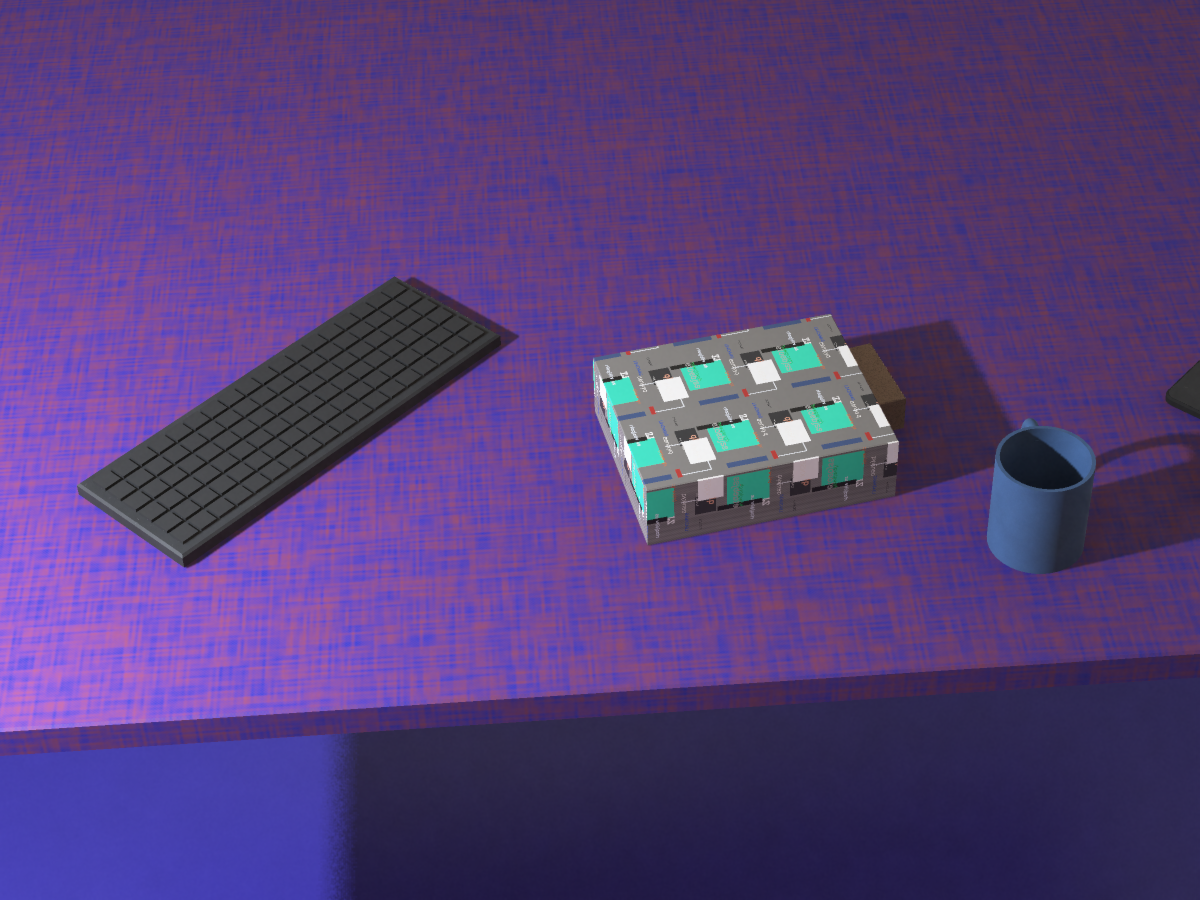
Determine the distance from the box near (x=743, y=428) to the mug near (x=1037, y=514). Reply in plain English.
About 0.24 m.
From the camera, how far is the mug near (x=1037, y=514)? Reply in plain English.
Roughly 1.80 m from the viewpoint.
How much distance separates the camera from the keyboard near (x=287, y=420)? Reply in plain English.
It's 1.98 m away.
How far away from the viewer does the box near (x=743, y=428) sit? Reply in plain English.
It's 1.89 m away.
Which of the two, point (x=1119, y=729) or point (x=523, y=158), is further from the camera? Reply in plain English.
Point (x=1119, y=729) is farther.
